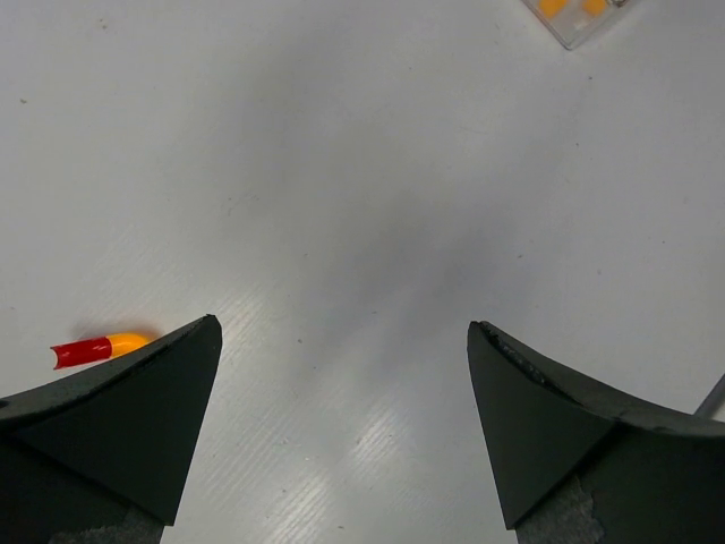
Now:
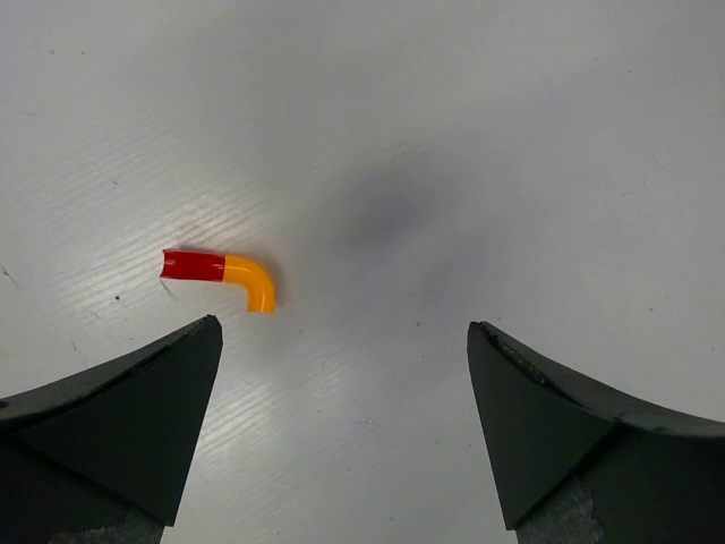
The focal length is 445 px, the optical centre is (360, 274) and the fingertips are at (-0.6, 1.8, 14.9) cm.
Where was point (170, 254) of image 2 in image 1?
[61, 348]
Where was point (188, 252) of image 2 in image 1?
[77, 341]
